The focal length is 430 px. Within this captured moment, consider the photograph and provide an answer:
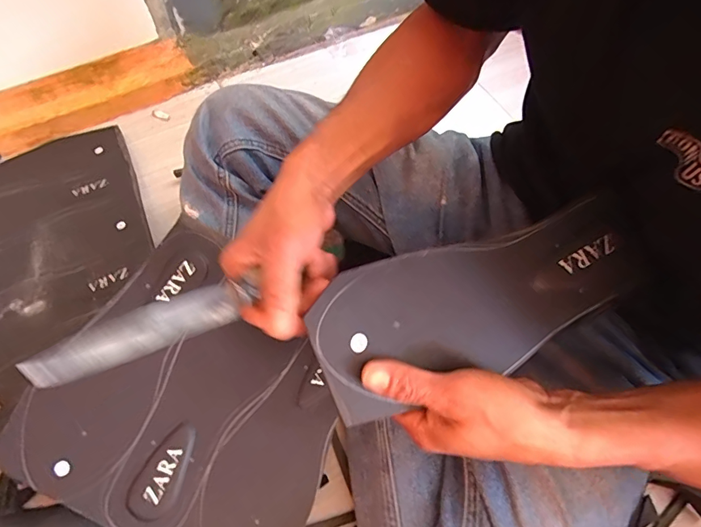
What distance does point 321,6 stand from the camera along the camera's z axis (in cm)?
75.4

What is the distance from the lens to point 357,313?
27.8cm

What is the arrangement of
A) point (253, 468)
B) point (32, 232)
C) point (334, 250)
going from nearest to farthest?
1. point (334, 250)
2. point (253, 468)
3. point (32, 232)

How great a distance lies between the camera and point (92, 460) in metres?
0.368

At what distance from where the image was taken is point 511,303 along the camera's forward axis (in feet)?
0.983

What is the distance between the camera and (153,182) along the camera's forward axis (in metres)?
0.622

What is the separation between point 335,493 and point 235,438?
0.428 ft

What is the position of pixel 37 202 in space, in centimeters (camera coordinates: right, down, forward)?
(-41.4, -8.1, 56.7)

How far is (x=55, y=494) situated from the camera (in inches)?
14.01

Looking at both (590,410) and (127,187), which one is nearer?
(590,410)

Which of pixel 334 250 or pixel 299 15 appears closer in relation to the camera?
pixel 334 250

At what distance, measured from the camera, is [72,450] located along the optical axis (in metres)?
0.367

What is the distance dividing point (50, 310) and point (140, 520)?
25.4cm

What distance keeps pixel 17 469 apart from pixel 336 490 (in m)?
0.284

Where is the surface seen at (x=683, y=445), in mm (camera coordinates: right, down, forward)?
(194, 106, 250)

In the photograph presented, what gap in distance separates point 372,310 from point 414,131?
17.8cm

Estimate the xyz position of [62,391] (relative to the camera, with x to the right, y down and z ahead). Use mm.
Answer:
(-249, 110, 369)

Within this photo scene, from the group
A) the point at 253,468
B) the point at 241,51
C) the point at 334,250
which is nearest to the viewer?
the point at 334,250

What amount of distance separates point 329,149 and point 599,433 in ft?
0.845

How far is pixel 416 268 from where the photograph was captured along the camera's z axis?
0.291 m

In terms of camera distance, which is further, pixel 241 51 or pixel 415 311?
pixel 241 51

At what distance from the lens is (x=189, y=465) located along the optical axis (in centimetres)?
38.2

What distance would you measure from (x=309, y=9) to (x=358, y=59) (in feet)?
0.380
